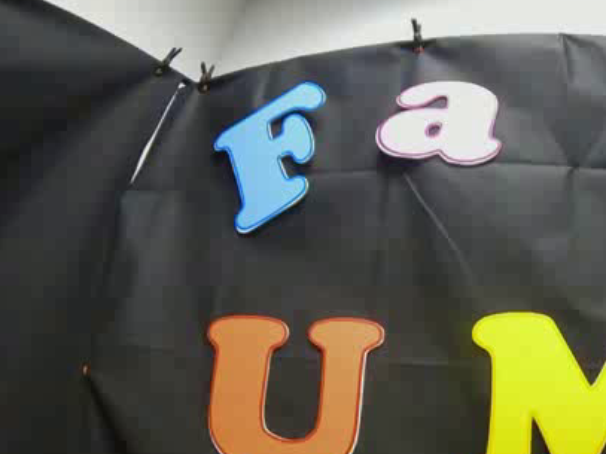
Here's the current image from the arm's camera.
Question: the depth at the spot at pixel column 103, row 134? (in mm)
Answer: 983 millimeters

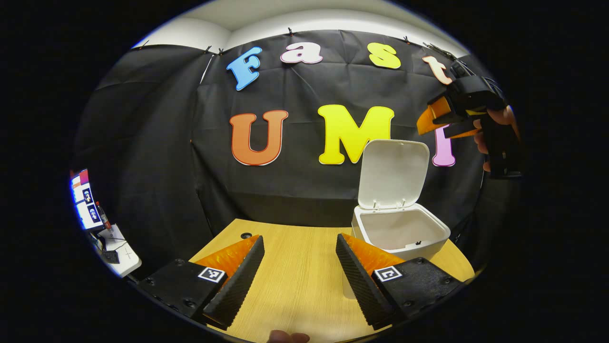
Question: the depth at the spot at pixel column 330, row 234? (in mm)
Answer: 633 millimeters

